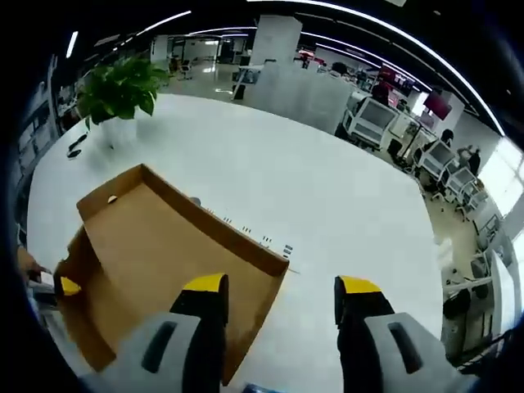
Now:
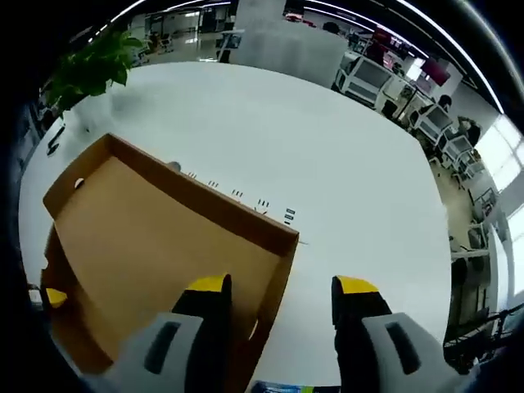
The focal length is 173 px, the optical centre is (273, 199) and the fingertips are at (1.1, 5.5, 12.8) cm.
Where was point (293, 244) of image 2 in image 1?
[284, 269]
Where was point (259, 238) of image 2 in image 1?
[257, 262]
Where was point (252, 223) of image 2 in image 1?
[252, 250]
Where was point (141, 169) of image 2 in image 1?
[168, 199]
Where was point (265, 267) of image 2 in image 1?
[260, 284]
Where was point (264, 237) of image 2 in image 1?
[262, 262]
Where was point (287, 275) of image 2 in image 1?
[276, 292]
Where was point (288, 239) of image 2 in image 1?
[280, 265]
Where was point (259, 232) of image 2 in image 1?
[258, 258]
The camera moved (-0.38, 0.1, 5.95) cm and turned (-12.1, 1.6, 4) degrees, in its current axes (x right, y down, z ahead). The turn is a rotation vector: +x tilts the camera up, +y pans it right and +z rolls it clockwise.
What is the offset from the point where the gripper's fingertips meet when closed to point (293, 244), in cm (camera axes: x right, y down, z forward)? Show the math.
In image 1: (284, 269)
Lens distortion: too large to triangulate
Depth by eye ≈ 14.2 cm
Right of the camera = (x − centre x) × depth ÷ focal length = (293 − 273) × 14.2 ÷ 173 = 1.6 cm
Down from the camera = (y − centre y) × depth ÷ focal length = (244 − 199) × 14.2 ÷ 173 = 3.7 cm
Offset = (right, down, depth) − fingertips = (1.6, 3.7, 14.2) − (1.1, 5.5, 12.8) = (0.5, -1.8, 1.4) cm
Between the fingers? maybe
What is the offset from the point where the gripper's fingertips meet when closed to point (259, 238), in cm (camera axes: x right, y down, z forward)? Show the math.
In image 1: (257, 262)
Lens distortion: too large to triangulate
Depth by eye ≈ 15.0 cm
Right of the camera = (x − centre x) × depth ÷ focal length = (259 − 273) × 15.0 ÷ 173 = -1.2 cm
Down from the camera = (y − centre y) × depth ÷ focal length = (238 − 199) × 15.0 ÷ 173 = 3.4 cm
Offset = (right, down, depth) − fingertips = (-1.2, 3.4, 15.0) − (1.1, 5.5, 12.8) = (-2.3, -2.1, 2.2) cm
Between the fingers? no
